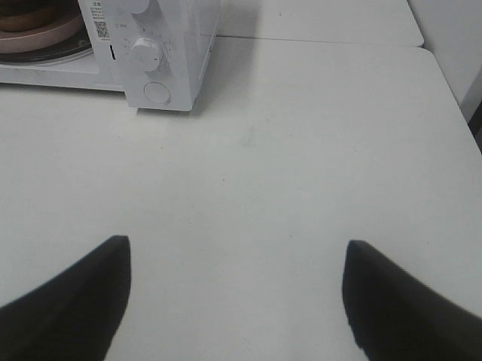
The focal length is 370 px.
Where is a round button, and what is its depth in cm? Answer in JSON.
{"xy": [156, 92], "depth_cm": 51.1}
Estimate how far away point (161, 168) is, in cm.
47.4
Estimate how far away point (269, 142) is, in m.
0.506
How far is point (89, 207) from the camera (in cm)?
43.2
